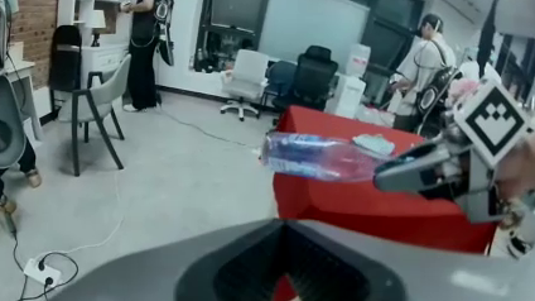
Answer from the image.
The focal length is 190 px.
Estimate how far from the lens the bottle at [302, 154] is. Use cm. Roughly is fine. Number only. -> 27
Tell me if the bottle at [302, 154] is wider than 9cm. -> no
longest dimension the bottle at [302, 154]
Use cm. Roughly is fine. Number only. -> 17
